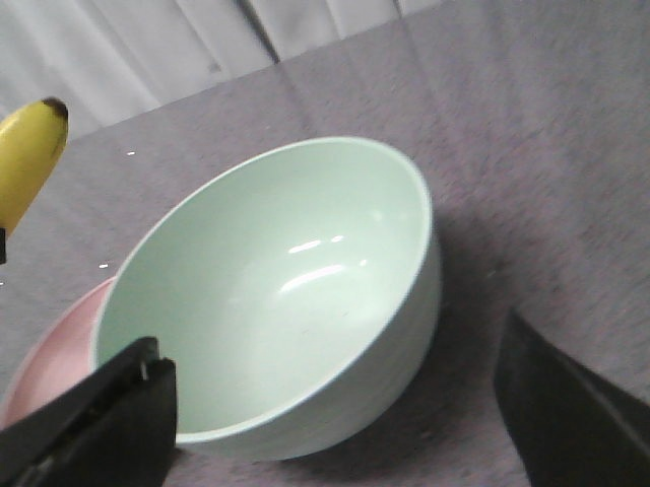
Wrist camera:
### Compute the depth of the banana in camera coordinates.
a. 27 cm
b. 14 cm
a

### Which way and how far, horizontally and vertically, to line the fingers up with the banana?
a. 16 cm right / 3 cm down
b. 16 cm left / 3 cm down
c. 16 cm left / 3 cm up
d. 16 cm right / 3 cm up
c

